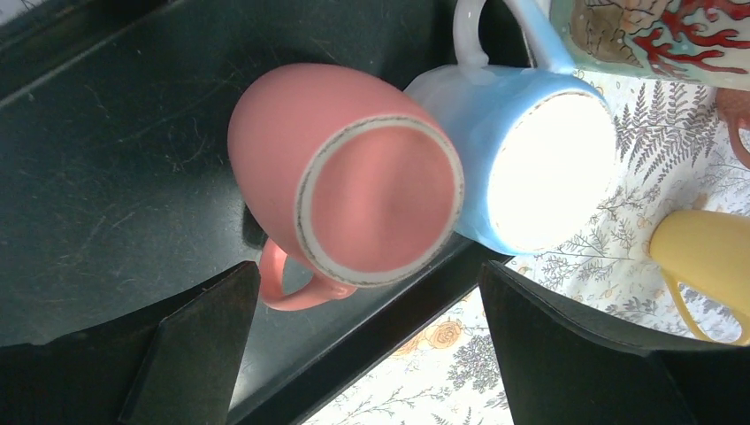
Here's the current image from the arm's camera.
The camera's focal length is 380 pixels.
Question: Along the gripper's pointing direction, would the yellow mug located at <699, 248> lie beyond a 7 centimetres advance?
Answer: yep

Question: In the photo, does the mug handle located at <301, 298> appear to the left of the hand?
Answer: yep

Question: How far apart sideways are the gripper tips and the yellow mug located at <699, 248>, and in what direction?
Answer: right by 11.3 inches

